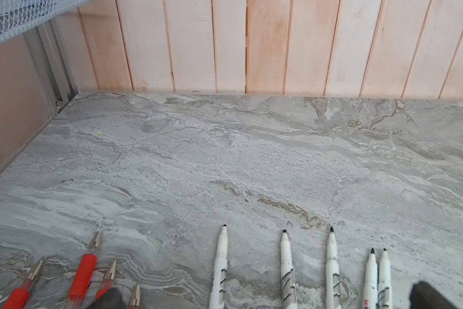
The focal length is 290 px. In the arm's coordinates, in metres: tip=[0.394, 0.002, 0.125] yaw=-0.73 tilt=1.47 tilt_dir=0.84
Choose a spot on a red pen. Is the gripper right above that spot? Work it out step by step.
Red pen: pixel (11, 308)
Going straight down, the gripper lands: below the image
Error right in the image ~ -0.162 m
Error up in the image ~ 0.052 m
Image right, in the arm's axes = (cos(yaw), sin(yaw)) = (cos(-0.73), sin(-0.73)) = (0.745, -0.667)
Image up, in the arm's axes = (-sin(yaw), cos(yaw)) = (0.667, 0.745)
Move = error right * image right + error up * image up = -0.162 * (0.745, -0.667) + 0.052 * (0.667, 0.745) = (-0.086, 0.147) m
New position = tip + move = (0.394, 0.002) + (-0.086, 0.147) = (0.308, 0.149) m
Distance to move = sqrt((-0.086)**2 + 0.147**2) = 0.170 m
Lined up (within 0.02 m)? 0.170 >= 0.02, so no
